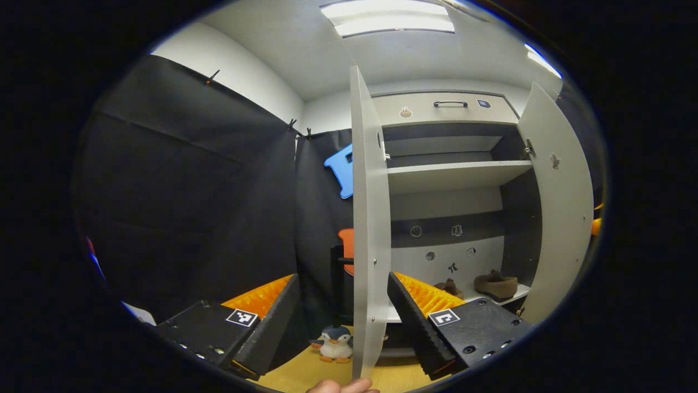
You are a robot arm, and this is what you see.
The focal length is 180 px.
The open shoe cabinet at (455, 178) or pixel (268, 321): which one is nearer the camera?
pixel (268, 321)
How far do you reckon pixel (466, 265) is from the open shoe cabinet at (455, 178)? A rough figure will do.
roughly 38 cm
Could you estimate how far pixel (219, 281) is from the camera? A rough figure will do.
roughly 44 cm
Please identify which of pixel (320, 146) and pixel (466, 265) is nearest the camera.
pixel (466, 265)
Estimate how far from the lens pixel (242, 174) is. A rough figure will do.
roughly 66 cm
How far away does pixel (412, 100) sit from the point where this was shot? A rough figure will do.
roughly 46 cm
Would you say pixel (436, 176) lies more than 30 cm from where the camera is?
yes
